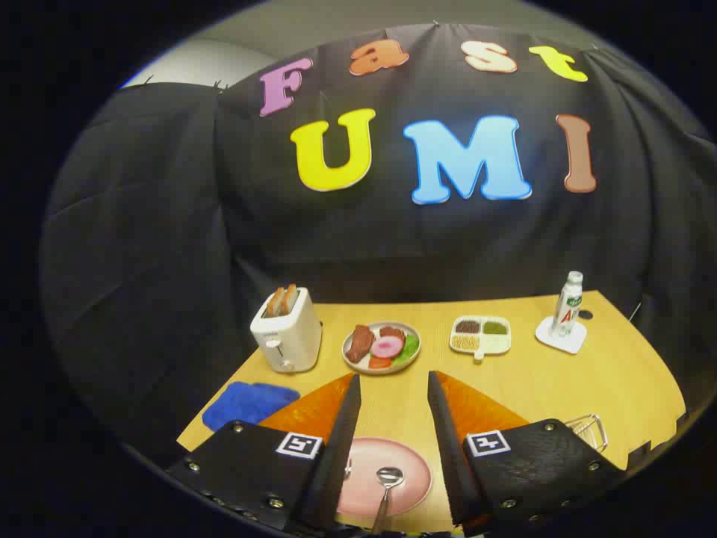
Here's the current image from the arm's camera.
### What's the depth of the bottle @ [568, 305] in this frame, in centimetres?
About 41.5 centimetres.

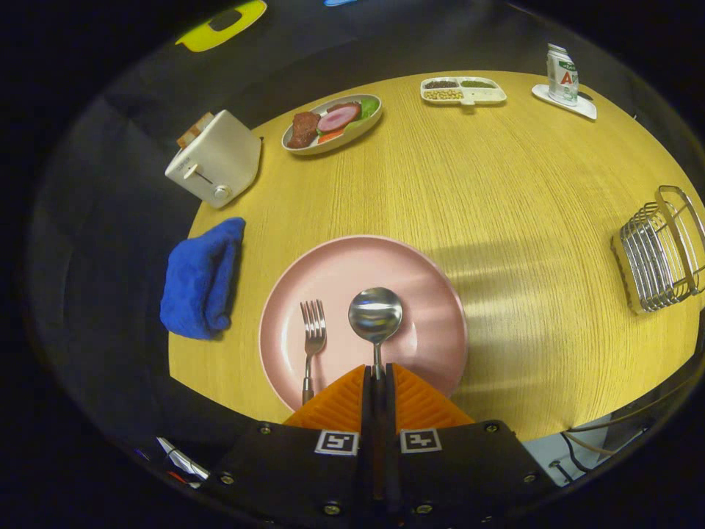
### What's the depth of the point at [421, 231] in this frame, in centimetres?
About 22.7 centimetres.

